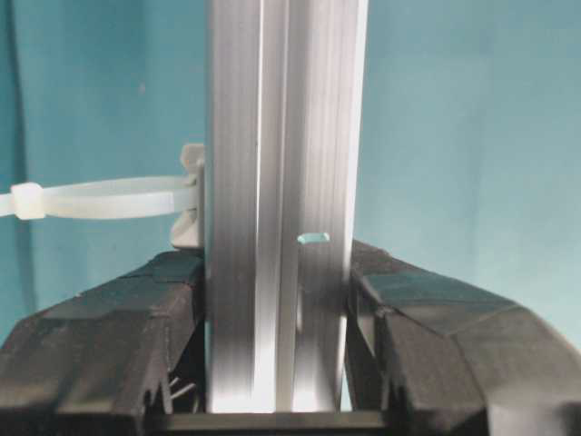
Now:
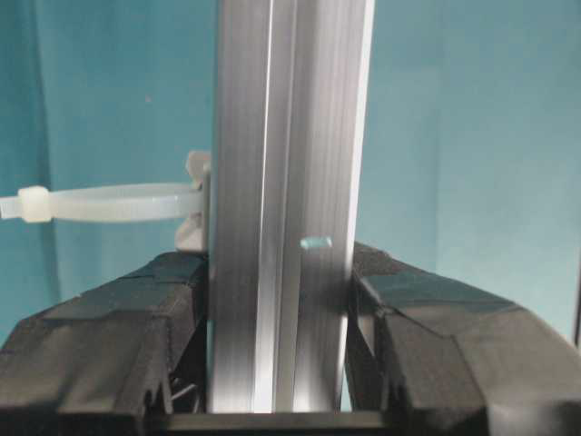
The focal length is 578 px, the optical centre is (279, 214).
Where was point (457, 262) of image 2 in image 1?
[498, 274]
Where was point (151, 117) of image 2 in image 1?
[144, 103]
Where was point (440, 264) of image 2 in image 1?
[479, 276]
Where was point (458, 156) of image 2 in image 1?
[502, 151]
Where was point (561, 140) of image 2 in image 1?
out of view
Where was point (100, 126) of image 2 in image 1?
[85, 114]
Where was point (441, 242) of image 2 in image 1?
[480, 251]
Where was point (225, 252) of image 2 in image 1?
moved
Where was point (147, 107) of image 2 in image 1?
[140, 92]
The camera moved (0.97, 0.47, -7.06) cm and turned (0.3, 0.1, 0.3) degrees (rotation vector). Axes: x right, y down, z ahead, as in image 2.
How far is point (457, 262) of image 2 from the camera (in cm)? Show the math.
Same point in image 1: (498, 274)
Lens distortion: small
Without the rotation = (498, 274) rotated by (-0.3, -0.1, -0.3) degrees = (497, 276)
Parallax in x = 497 - 457 = 40 px
Pixels from centre = 497 - 279 = 218 px
Depth = (focal length * move right - pixels from centre * move ahead) / parallax = (578 * 0.97 - 218 * (-7.06)) / 40 = (560.66 - (-1539.08)) / 40 = 2099.74 / 40 = 52.5 cm
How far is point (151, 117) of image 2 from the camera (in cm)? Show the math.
Same point in image 1: (144, 103)
Lens distortion: small
Without the rotation = (144, 103) rotated by (-0.3, -0.1, -0.3) degrees = (142, 107)
Parallax in y = 107 - 117 = -10 px
Pixels from centre = 107 - 214 = -107 px
Depth = (focal length * move down - pixels from centre * move ahead) / parallax = (578 * 0.47 - (-107) * (-7.06)) / (-10) = (271.66 - 755.42) / (-10) = -483.76 / (-10) = 48.4 cm
